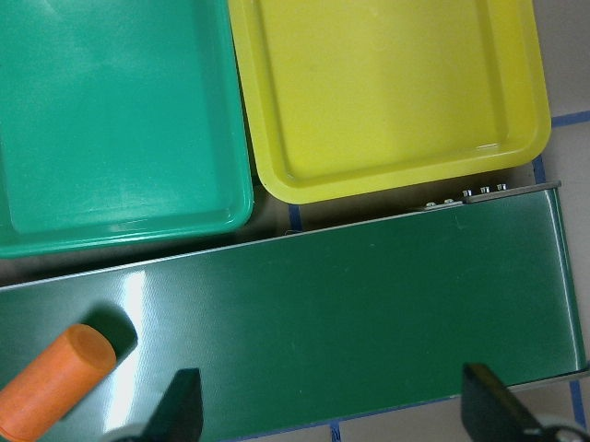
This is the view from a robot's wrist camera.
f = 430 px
[request] I want the one farther from the camera, the spot at [12, 395] or the spot at [371, 57].
[reply] It's the spot at [371, 57].
[request] I want the one farther from the camera, the spot at [314, 378] or the spot at [138, 163].
[reply] It's the spot at [138, 163].
[request] What's the distance to the spot at [211, 68] from the camera position?
[reply] It's about 40 centimetres away.
[request] Tell me how far into the scene the spot at [418, 414] sits, measured from the camera.
[reply] The camera is 41 centimetres from the spot at [418, 414].
[request] How far does the camera sit from the spot at [141, 125]?
[reply] It's 40 centimetres away.
